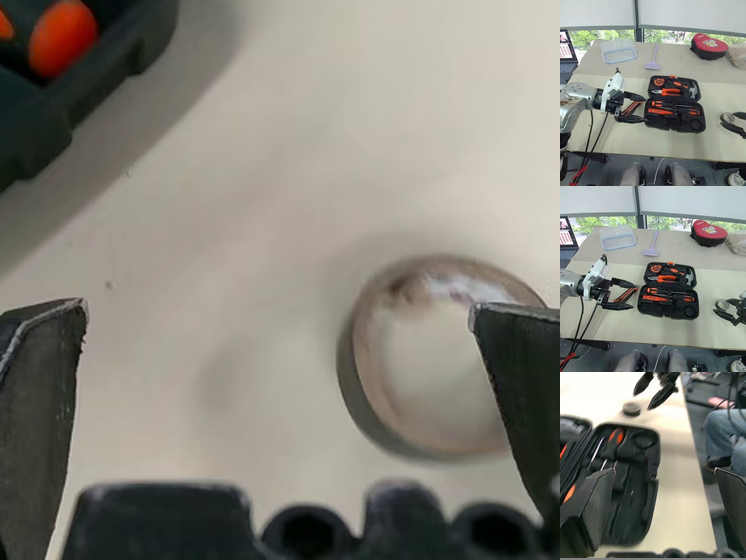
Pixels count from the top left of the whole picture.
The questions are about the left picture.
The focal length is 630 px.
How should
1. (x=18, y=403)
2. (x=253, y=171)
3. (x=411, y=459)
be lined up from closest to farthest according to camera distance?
(x=18, y=403)
(x=411, y=459)
(x=253, y=171)

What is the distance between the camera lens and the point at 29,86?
15.7 centimetres

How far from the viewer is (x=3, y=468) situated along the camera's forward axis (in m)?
0.063

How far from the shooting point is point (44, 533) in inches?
2.86

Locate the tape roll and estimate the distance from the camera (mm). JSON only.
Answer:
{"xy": [423, 355], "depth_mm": 155}

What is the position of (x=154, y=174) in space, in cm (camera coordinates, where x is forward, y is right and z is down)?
(17.2, -3.4, -2.9)

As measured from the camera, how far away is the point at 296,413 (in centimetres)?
15.2

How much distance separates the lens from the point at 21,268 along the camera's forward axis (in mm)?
158

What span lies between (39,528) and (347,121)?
0.474 feet

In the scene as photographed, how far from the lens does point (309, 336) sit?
160mm

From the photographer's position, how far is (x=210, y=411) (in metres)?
0.150

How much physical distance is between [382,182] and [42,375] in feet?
0.405

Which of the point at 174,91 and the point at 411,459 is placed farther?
the point at 174,91

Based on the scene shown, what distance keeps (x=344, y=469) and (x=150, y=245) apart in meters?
0.075

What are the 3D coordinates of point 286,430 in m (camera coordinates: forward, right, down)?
(0.151, 0.002, 0.036)

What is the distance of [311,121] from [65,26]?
2.79 inches

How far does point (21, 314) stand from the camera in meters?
0.082
